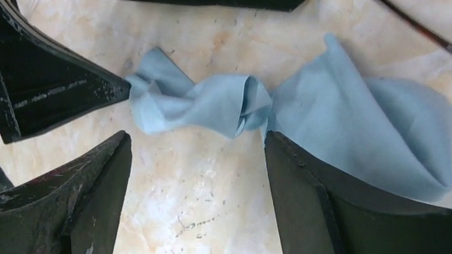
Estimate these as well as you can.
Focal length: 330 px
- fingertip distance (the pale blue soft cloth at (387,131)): 7.6 centimetres.
